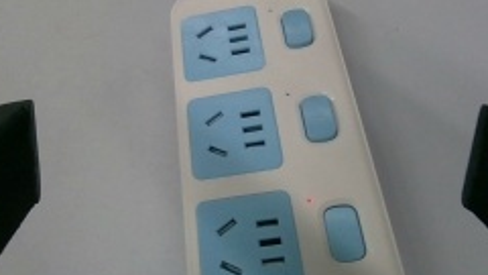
width across the switch @ x=344, y=233 - 11 millimetres
